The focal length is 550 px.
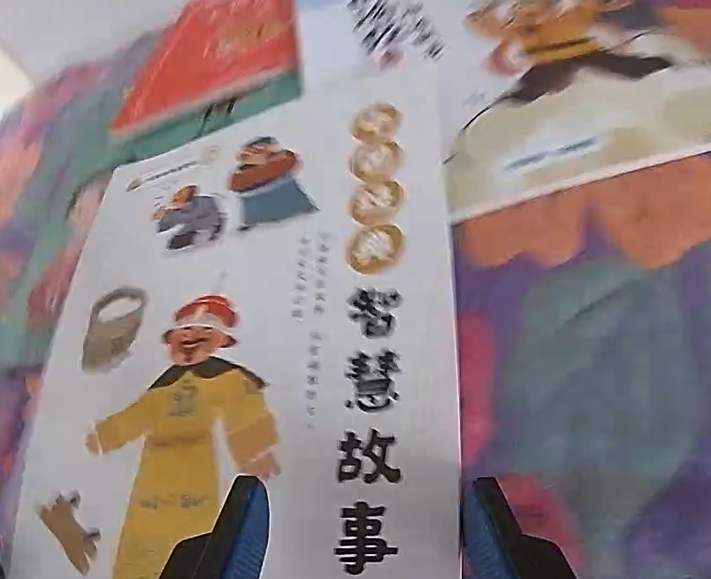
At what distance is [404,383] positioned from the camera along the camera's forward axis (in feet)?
0.452

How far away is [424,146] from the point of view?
0.187 metres

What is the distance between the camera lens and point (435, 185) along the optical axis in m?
0.175

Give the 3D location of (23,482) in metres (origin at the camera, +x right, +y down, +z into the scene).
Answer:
(-0.129, 0.071, 0.173)

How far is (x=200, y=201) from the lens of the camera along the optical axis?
0.722 ft

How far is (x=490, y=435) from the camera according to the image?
12.2 cm

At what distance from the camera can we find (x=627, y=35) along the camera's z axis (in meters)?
0.185

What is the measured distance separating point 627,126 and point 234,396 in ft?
0.502

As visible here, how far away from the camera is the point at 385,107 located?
0.684 ft

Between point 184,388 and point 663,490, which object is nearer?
point 663,490

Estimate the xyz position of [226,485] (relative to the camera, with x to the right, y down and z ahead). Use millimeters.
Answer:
(-36, 53, 140)

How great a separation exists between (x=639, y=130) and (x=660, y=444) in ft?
0.344

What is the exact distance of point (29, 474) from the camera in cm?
17.4

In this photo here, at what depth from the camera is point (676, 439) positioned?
0.338 ft

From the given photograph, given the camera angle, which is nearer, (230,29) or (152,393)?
(152,393)

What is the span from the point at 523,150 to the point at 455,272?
5.2 cm

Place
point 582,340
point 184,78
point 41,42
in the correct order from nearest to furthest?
point 582,340 < point 184,78 < point 41,42

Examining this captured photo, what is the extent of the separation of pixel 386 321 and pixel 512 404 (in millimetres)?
44

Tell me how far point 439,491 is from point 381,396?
0.098 ft

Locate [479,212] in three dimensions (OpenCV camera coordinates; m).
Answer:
(0.037, -0.024, 0.161)

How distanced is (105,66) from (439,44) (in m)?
0.319

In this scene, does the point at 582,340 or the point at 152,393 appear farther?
the point at 152,393

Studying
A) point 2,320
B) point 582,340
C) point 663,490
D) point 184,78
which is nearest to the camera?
point 663,490
